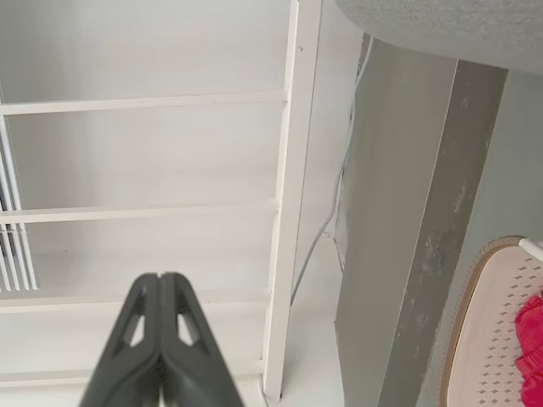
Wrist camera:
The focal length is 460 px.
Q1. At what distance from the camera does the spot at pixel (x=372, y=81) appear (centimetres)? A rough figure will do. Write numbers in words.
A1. Ninety-six centimetres

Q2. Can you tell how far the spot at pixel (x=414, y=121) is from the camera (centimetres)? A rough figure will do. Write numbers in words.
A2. Eighty-two centimetres

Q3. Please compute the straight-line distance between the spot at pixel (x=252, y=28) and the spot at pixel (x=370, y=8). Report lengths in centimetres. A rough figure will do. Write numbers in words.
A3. Fifty-nine centimetres

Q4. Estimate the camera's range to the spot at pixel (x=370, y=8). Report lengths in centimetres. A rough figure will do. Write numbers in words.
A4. Thirty-nine centimetres

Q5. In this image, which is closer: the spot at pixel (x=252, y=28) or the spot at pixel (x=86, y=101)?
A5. The spot at pixel (x=86, y=101)

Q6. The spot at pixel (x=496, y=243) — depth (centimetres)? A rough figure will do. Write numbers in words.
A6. Fifty-four centimetres

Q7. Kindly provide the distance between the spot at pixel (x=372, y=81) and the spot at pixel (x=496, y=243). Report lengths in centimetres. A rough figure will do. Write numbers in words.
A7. Fifty centimetres

